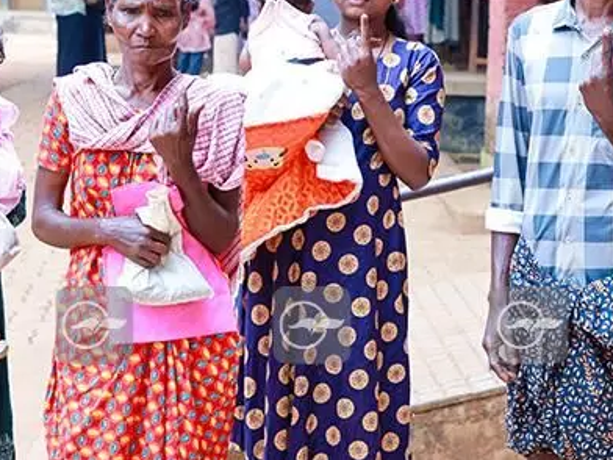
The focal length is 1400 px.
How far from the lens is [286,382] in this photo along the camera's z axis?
11.5ft

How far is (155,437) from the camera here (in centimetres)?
300

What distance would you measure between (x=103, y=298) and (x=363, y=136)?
0.76m

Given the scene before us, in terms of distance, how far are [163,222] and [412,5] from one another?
34.7 ft

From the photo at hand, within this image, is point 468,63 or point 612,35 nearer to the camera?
point 612,35

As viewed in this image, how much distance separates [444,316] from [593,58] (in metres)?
3.19

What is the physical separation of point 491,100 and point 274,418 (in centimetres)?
699

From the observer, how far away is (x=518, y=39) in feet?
10.2

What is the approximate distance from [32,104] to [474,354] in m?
12.8

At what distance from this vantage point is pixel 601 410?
9.75 feet

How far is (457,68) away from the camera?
539 inches

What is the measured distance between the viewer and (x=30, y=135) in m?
14.2

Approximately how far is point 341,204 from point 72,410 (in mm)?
801

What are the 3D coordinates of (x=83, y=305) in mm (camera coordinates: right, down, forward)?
(-473, 162, 3035)

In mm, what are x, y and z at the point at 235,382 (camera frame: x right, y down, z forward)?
(-159, 342, 3168)

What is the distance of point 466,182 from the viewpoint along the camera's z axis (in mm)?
4883

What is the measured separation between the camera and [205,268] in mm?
3062

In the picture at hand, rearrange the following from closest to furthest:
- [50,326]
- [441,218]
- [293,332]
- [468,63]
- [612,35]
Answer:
[612,35]
[293,332]
[50,326]
[441,218]
[468,63]

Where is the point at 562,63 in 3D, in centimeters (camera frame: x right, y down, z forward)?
(56, -36, 301)

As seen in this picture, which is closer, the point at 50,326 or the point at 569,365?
the point at 569,365

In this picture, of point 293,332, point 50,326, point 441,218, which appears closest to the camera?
point 293,332

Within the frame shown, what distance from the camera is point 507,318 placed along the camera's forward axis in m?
3.09

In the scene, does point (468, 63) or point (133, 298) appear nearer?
point (133, 298)
